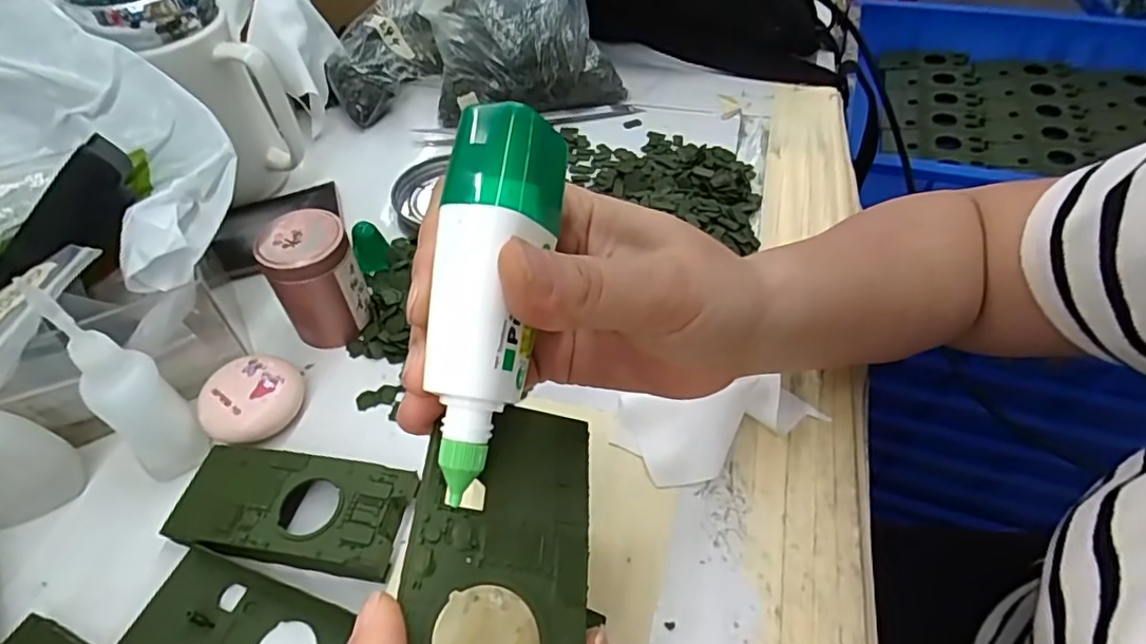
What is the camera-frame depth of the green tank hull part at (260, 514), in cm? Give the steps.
Edge pixels: (185, 489), (398, 529)
Real span across the line of sight ≈ 9.7 cm
Span in the image = sqrt((398 - 185)^2 + (529 - 489)^2) = 217 px
Focal length ≈ 630 px
Depth = focal length * real span / span in the image = 630 * 9.7 / 217 = 28.2 cm
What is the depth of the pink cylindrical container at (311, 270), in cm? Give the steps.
Edge pixels: (285, 213), (347, 344)
Real span across the line of sight ≈ 7.9 cm
Span in the image = sqrt((347 - 285)^2 + (344 - 213)^2) = 145 px
Depth = focal length * real span / span in the image = 630 * 7.9 / 145 = 34.3 cm
